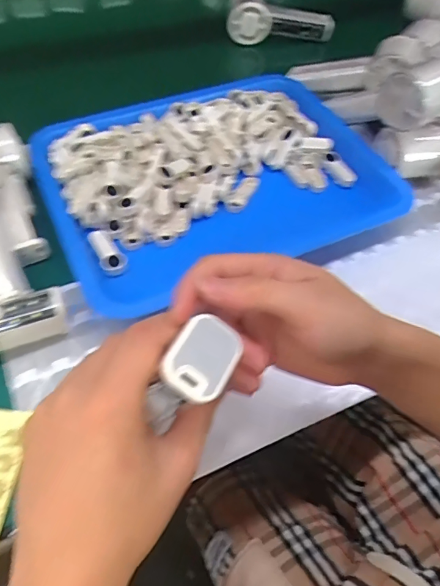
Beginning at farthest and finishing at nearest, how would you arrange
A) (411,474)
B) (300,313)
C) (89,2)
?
(89,2)
(411,474)
(300,313)

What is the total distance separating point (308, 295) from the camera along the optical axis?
22.9 cm

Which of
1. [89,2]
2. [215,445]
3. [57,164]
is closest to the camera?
[215,445]

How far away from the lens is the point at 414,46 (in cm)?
52.8

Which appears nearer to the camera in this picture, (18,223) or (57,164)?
(18,223)

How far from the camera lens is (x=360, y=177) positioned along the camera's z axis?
471mm

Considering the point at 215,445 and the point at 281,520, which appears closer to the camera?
the point at 215,445

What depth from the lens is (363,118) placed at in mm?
492

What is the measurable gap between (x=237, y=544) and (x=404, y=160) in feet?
1.471

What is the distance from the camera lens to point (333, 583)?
17.07 inches

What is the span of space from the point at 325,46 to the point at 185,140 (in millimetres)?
398

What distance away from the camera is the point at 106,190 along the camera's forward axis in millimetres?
414

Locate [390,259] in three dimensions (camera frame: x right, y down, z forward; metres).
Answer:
(0.169, -0.033, 0.436)

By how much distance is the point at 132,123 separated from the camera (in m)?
0.485

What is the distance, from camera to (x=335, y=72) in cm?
54.6

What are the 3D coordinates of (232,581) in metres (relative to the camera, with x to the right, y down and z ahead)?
(0.013, 0.296, 0.455)

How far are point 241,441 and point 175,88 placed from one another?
0.621 metres

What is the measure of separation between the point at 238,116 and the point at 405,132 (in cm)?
18.0

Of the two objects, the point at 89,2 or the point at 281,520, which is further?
the point at 89,2

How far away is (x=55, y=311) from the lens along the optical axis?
333mm

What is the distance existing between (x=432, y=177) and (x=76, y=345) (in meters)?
0.413

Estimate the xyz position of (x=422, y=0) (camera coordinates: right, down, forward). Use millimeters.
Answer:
(325, -470, 699)

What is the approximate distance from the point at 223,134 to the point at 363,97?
164mm
